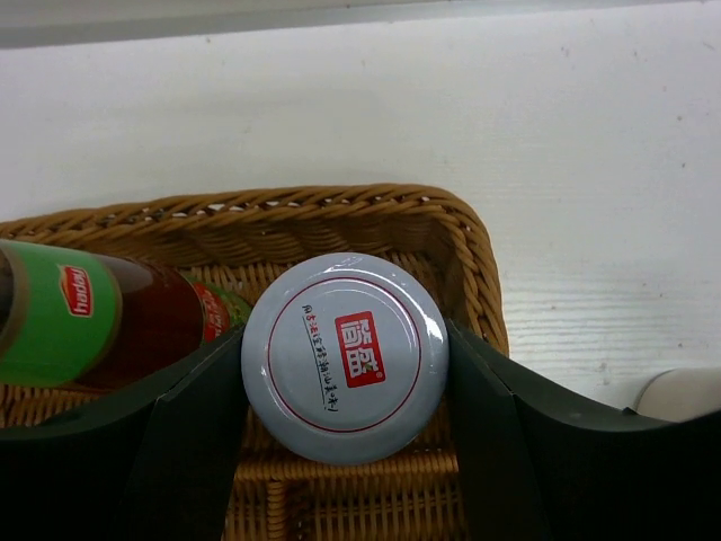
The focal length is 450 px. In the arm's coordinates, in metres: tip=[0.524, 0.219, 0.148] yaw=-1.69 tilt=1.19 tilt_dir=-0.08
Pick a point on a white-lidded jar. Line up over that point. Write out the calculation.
White-lidded jar: at (346, 339)
Where the gripper would land: (347, 331)
Offset right in the picture ≈ 0.003 m
Offset up in the picture ≈ -0.007 m
Picture right, in the arm's axes = (cos(yaw), sin(yaw)) = (cos(-1.69), sin(-1.69)) = (-0.119, -0.993)
Picture up, in the arm's axes = (-sin(yaw), cos(yaw)) = (0.993, -0.119)
Move = offset right × picture right + offset up × picture up = 0.003 × (-0.119, -0.993) + (-0.007) × (0.993, -0.119) = (-0.007, -0.002) m
Goal = tip + move = (0.524, 0.219) + (-0.007, -0.002) = (0.517, 0.217) m
Length of the move = √((-0.007)² + (-0.002)²) = 0.007 m
Lined up already (within 0.02 m)? 0.007 < 0.02, so yes
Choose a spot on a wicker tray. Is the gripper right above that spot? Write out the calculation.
Wicker tray: at (339, 205)
Where the gripper would land: (347, 331)
Offset right in the picture ≈ -0.010 m
Offset up in the picture ≈ 0.070 m
Picture right, in the arm's axes = (cos(yaw), sin(yaw)) = (cos(-1.69), sin(-1.69)) = (-0.119, -0.993)
Picture up, in the arm's axes = (-sin(yaw), cos(yaw)) = (0.993, -0.119)
Move = offset right × picture right + offset up × picture up = -0.010 × (-0.119, -0.993) + 0.070 × (0.993, -0.119) = (0.071, 0.002) m
Goal = tip + move = (0.524, 0.219) + (0.071, 0.002) = (0.595, 0.221) m
Length of the move = √(0.071² + 0.002²) = 0.071 m
Lined up (within 0.02 m)? 0.071 ≥ 0.02, so no
